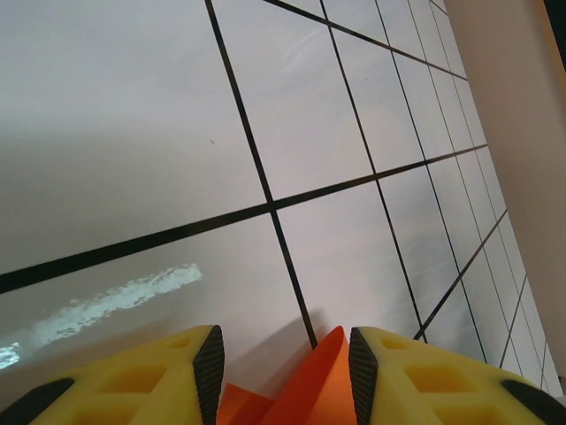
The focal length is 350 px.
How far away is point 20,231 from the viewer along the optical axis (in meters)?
0.078

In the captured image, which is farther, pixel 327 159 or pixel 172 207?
pixel 327 159

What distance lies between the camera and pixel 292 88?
170 millimetres

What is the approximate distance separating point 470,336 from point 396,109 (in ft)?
0.625

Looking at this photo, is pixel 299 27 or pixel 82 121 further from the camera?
pixel 299 27

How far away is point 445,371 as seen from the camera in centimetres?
7.0

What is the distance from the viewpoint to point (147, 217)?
3.98 inches

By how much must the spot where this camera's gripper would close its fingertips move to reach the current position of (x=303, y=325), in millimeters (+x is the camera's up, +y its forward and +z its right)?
(-10, 46, 8)

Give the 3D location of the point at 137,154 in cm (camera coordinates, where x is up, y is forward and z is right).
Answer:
(1.8, 10.3, -4.3)

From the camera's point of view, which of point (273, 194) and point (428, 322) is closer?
point (273, 194)

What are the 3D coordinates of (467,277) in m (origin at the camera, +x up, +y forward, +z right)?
(-0.055, 0.306, 0.164)

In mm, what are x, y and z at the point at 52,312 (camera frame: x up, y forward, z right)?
(-23, 79, -52)

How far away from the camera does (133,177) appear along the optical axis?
101 mm

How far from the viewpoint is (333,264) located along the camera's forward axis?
16.4 centimetres

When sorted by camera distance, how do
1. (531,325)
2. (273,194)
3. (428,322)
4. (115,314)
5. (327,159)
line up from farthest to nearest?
(531,325) → (428,322) → (327,159) → (273,194) → (115,314)

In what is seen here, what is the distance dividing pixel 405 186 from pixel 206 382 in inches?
8.17

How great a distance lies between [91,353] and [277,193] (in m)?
0.087

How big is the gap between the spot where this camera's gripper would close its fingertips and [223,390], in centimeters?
3.0

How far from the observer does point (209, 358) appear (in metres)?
0.081

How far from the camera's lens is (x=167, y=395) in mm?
60

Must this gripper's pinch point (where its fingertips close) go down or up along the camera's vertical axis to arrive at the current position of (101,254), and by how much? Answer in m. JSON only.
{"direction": "up", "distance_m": 0.024}

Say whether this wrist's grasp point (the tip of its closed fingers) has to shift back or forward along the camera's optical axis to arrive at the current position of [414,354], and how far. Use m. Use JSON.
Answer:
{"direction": "back", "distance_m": 0.020}

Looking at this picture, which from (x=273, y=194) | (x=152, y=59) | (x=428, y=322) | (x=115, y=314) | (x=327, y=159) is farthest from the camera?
(x=428, y=322)

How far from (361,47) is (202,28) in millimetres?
147

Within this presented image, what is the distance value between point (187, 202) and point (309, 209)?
2.50 inches

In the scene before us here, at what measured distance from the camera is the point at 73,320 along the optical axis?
0.082 m

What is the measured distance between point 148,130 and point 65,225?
38 mm
